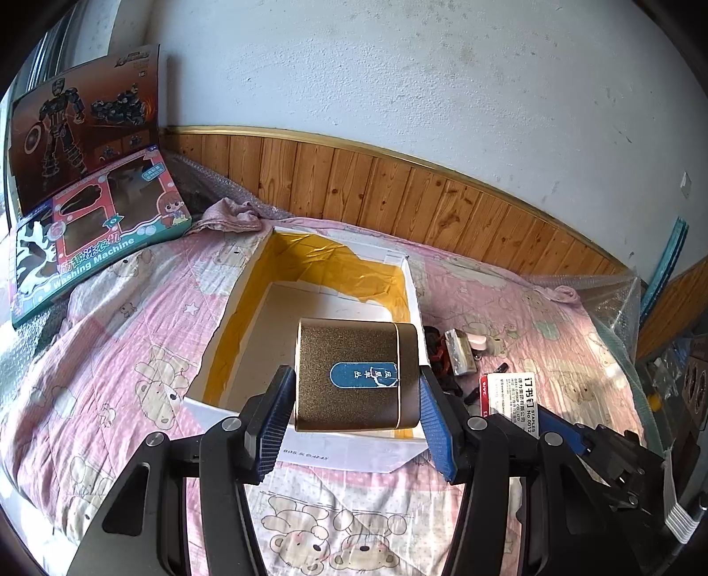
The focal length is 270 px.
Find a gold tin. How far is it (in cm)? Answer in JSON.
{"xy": [356, 377], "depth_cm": 10.2}
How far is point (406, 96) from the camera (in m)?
0.472
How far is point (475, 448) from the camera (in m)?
0.068
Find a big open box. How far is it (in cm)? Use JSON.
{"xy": [248, 301], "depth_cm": 36.8}
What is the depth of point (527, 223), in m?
0.618
